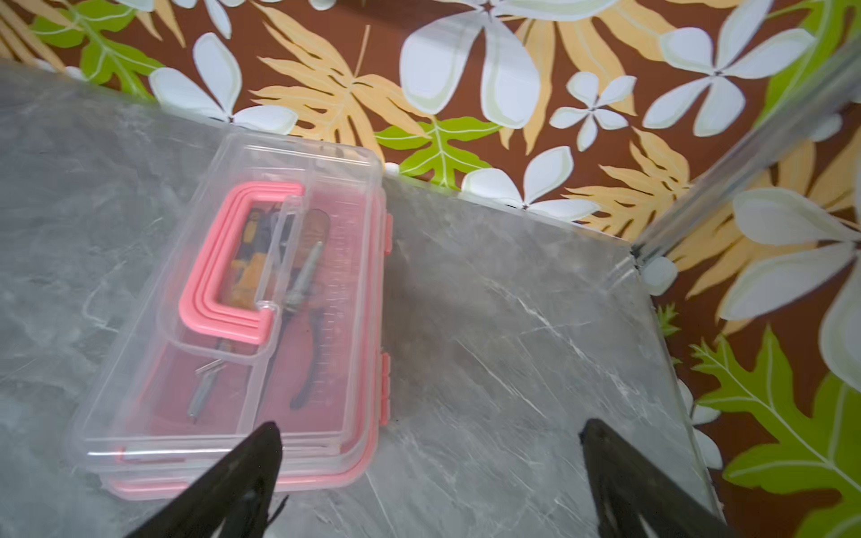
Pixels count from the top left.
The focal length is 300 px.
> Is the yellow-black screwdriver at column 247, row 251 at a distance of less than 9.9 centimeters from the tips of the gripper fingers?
No.
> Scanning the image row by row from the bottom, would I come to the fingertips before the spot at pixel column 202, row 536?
No.
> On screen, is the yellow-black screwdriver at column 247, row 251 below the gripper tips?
No.
